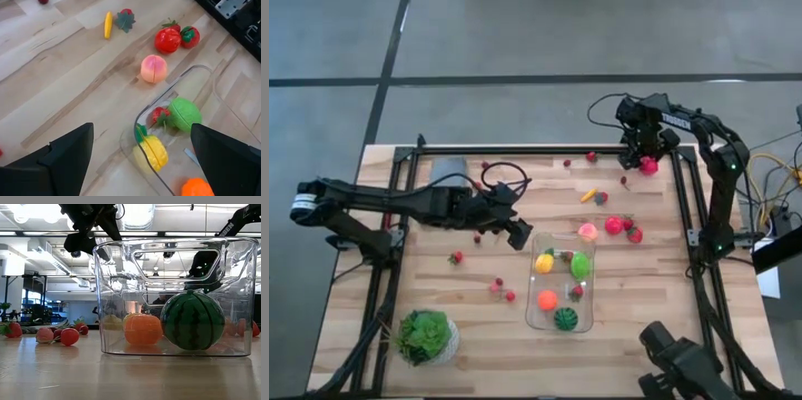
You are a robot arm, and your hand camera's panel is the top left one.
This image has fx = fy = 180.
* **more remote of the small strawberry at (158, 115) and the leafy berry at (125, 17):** leafy berry
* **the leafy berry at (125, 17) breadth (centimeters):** 4
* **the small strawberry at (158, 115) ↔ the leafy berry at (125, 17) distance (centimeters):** 21
